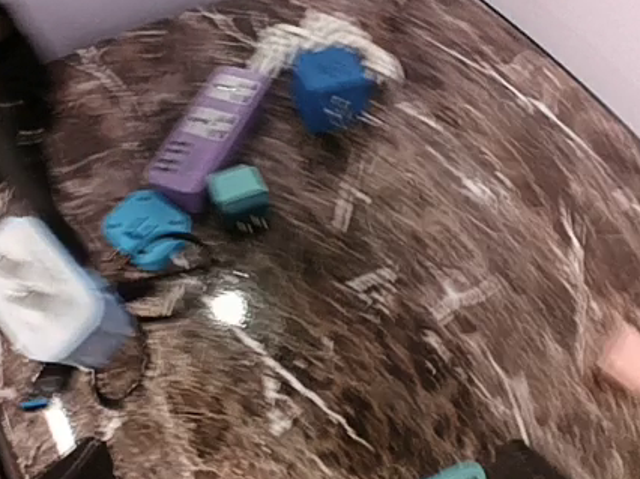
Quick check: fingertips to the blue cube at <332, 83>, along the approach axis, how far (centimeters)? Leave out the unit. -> 40.4
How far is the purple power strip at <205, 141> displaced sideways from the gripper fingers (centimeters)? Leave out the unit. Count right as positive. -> -8.9
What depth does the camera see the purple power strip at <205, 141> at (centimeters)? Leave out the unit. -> 45.1
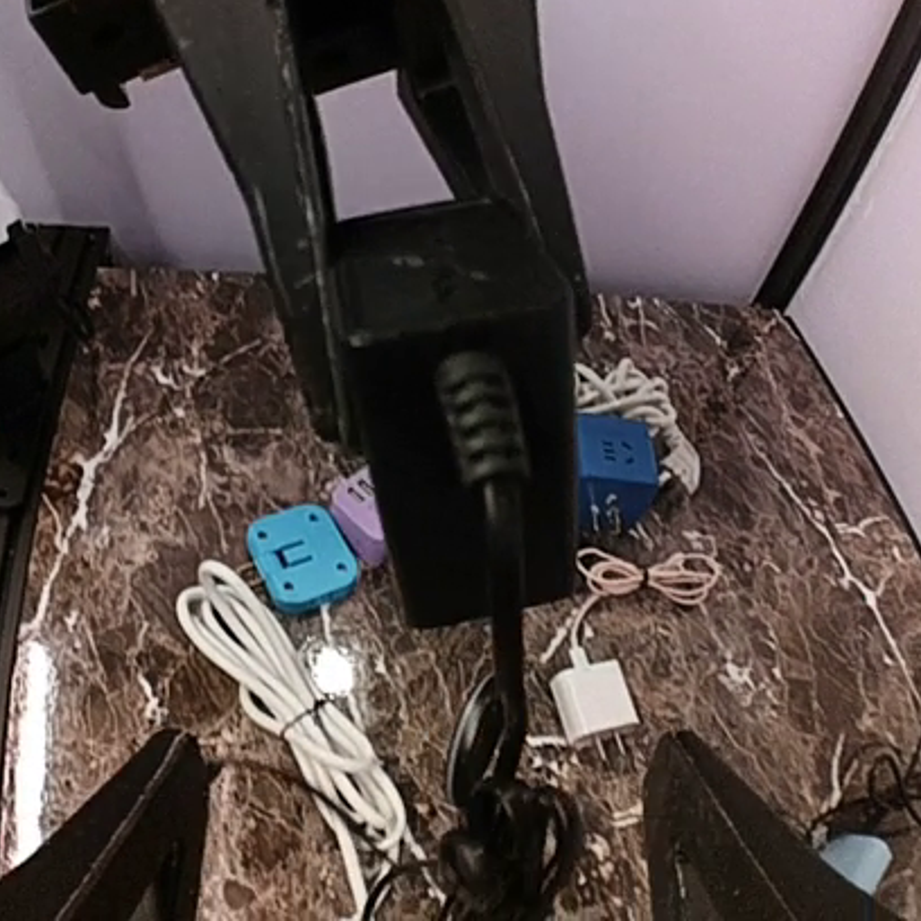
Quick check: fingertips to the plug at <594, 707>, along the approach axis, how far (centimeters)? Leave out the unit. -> 23.3
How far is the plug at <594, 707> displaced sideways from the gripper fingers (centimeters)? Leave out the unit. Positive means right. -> 9.7
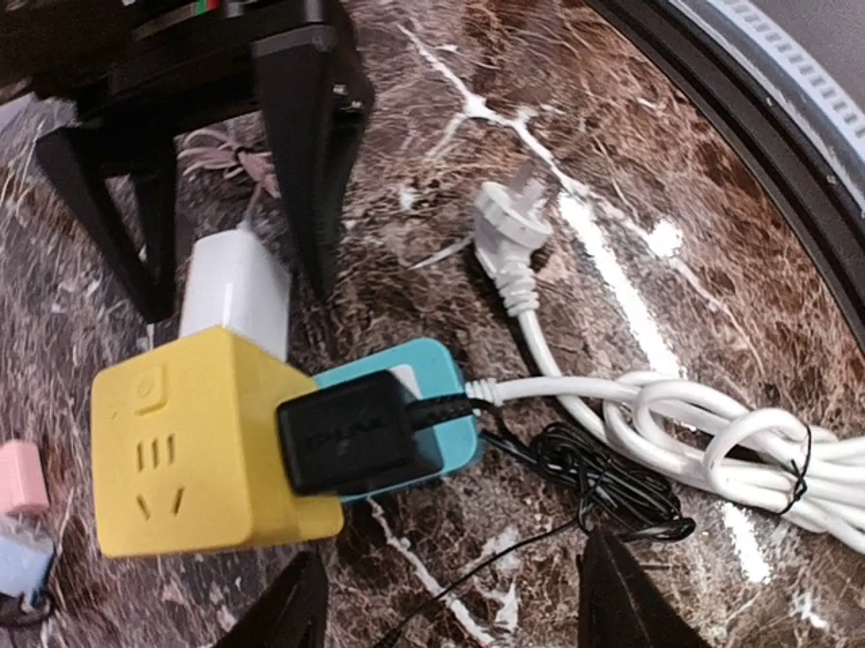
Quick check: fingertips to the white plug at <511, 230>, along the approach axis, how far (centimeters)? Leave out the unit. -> 11.0
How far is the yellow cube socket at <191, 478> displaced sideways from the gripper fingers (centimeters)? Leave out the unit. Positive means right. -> -6.1
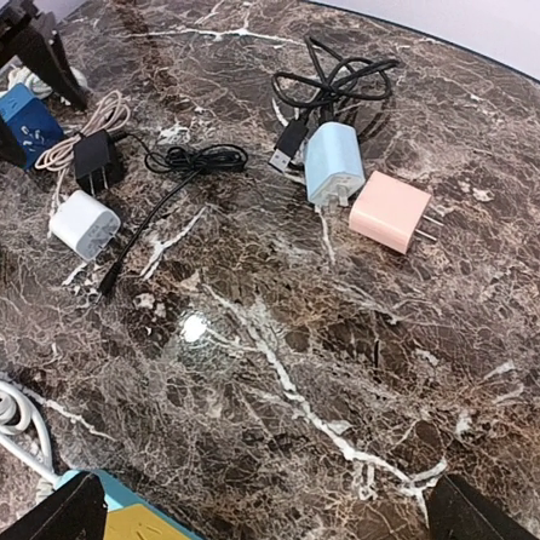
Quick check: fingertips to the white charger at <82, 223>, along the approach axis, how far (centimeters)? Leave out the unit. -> 22.1
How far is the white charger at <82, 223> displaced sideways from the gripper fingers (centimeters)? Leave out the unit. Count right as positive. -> -14.0
